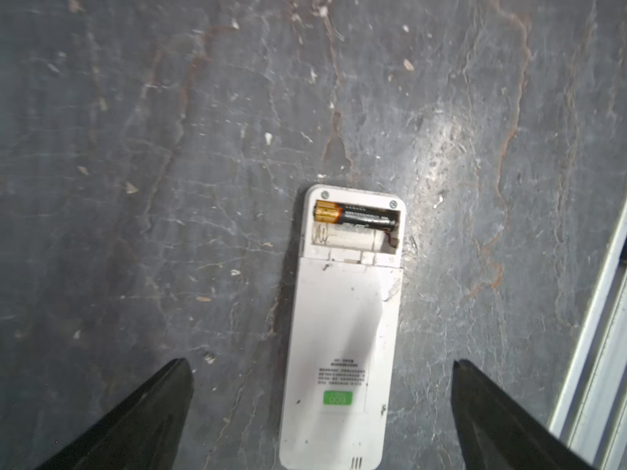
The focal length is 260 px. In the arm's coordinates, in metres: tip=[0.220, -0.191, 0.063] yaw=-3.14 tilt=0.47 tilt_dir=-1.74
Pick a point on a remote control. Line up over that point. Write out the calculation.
Remote control: pixel (340, 325)
Spot straight below the gripper: (309, 334)
Gap right in the picture ≈ 0.016 m
Gap up in the picture ≈ 0.004 m
Picture right, in the arm's axes = (cos(yaw), sin(yaw)) = (cos(-3.14), sin(-3.14)) = (-1.000, -0.002)
Picture up, in the arm's axes = (-sin(yaw), cos(yaw)) = (0.002, -1.000)
Move = gap right × picture right + gap up × picture up = 0.016 × (-1.000, -0.002) + 0.004 × (0.002, -1.000) = (-0.016, -0.004) m
New position = tip + move = (0.220, -0.191) + (-0.016, -0.004) = (0.204, -0.195) m
Length of the move = √((-0.016)² + (-0.004)²) = 0.016 m
Lined up already (within 0.02 m)? 0.016 < 0.02, so yes
